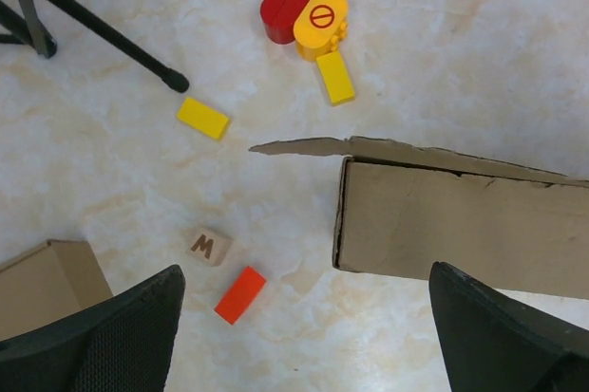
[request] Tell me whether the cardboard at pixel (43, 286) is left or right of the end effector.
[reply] left
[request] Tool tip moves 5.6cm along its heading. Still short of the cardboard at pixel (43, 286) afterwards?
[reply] yes
